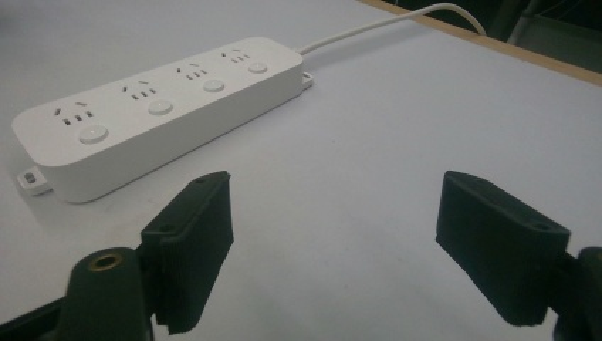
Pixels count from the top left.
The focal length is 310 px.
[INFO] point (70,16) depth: 14.5 in
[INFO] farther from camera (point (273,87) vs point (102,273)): point (273,87)
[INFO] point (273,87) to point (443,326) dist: 7.8 in
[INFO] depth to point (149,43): 13.2 in
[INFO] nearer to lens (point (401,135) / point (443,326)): point (443,326)
